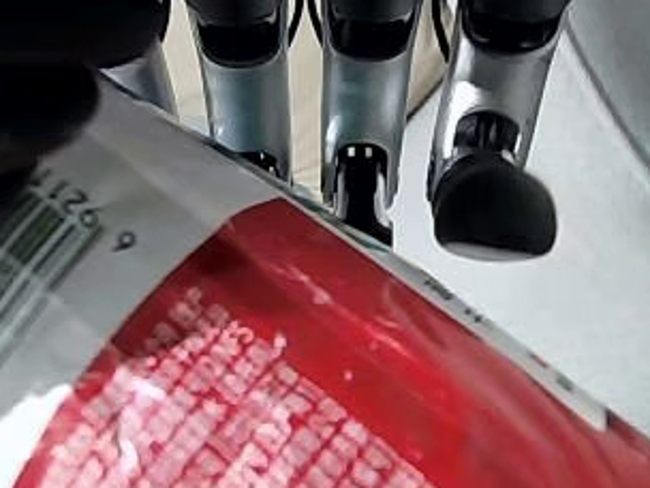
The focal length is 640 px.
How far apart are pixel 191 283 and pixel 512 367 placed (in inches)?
1.47

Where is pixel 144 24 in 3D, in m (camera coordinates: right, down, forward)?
(-0.016, -0.019, 0.056)

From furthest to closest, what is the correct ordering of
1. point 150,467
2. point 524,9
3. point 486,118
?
point 486,118
point 524,9
point 150,467

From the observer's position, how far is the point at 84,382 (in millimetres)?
70

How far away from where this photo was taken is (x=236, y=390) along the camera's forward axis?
0.067 m

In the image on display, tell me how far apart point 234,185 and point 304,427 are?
0.032 metres

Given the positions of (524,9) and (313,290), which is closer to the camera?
(313,290)

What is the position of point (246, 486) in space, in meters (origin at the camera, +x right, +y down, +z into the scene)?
(-0.008, 0.024, 0.064)

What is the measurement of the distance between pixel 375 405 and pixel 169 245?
0.029m

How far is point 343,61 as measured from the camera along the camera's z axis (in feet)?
0.426

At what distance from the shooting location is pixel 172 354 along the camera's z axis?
0.226 ft

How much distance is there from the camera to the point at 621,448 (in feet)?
0.232

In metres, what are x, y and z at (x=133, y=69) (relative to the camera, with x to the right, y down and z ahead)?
(-0.036, -0.033, 0.120)

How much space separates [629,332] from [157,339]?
369 millimetres

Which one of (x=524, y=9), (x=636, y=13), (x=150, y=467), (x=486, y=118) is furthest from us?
(x=636, y=13)

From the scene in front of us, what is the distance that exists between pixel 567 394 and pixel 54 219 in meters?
0.062

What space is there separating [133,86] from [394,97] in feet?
0.174

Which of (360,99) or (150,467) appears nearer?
(150,467)

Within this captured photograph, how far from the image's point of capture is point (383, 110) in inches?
5.41

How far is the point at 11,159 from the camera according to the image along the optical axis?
0.058 meters

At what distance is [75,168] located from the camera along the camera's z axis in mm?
78

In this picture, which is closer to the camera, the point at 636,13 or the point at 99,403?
the point at 99,403

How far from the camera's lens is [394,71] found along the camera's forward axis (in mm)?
131
